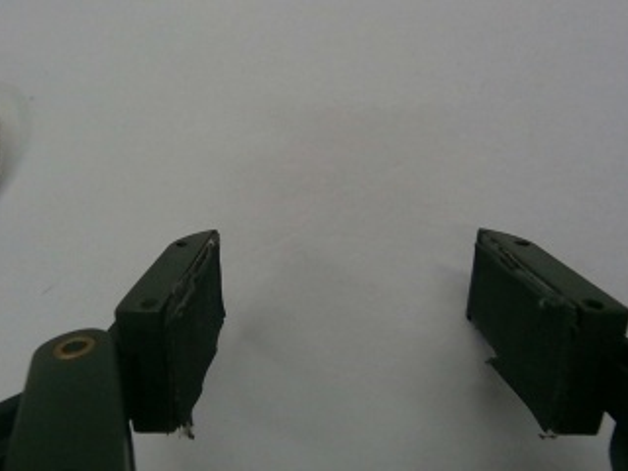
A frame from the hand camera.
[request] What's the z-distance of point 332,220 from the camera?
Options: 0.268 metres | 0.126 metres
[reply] 0.126 metres
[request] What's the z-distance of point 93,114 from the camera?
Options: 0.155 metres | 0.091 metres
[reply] 0.155 metres
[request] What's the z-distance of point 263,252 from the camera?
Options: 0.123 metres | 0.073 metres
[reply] 0.123 metres
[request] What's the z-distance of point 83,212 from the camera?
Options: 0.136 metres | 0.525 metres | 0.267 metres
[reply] 0.136 metres
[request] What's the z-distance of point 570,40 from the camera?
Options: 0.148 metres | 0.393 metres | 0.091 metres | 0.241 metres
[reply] 0.148 metres
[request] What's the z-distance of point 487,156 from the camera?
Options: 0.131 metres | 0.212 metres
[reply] 0.131 metres
